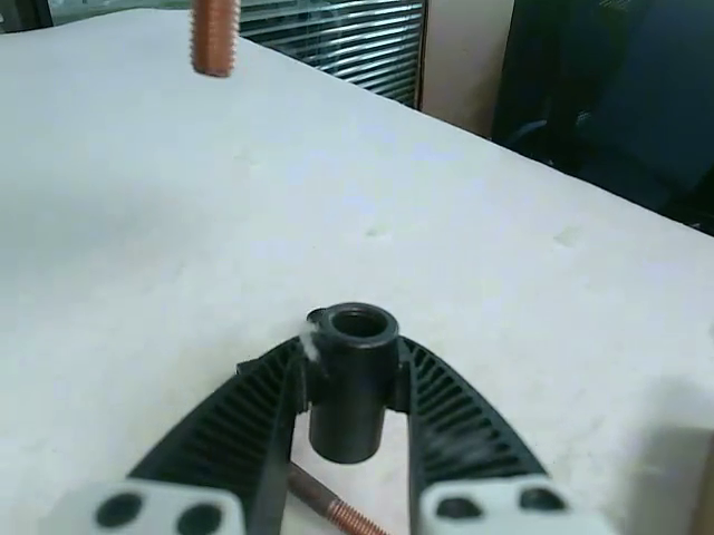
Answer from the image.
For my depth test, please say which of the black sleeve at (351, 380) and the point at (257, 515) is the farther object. The black sleeve at (351, 380).
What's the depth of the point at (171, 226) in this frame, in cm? 33.3 cm.
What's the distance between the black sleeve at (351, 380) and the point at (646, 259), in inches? 12.5 in.
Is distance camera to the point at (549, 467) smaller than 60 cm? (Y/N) Y.
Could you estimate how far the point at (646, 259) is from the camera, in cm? 36.0 cm.
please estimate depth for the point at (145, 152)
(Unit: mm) 401 mm.
